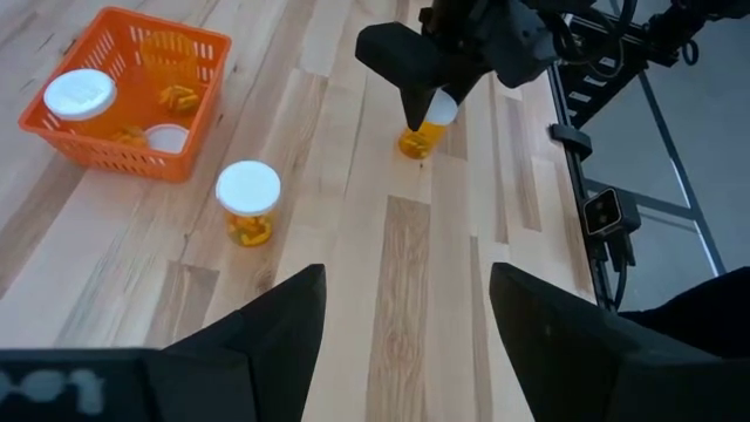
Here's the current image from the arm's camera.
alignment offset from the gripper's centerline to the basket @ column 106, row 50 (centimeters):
25.7 to the left, then 7.8 up
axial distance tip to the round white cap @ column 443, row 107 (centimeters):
29.5
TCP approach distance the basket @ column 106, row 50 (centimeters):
27.2
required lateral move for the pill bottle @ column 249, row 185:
left
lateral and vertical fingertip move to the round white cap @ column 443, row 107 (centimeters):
5.4 to the right, then 2.7 up
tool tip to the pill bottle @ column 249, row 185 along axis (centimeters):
17.0
